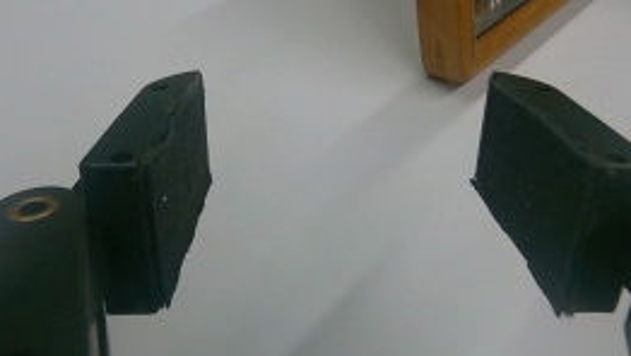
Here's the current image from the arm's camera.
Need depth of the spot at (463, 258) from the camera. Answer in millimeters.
177 millimeters.

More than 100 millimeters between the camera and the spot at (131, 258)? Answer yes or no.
No.

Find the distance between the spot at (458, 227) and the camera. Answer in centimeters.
18.5 centimeters.

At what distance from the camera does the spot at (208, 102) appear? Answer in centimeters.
20.6 centimeters.

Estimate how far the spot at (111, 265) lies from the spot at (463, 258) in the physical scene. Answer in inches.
5.0 inches.

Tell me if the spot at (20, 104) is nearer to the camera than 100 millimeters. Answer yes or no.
No.

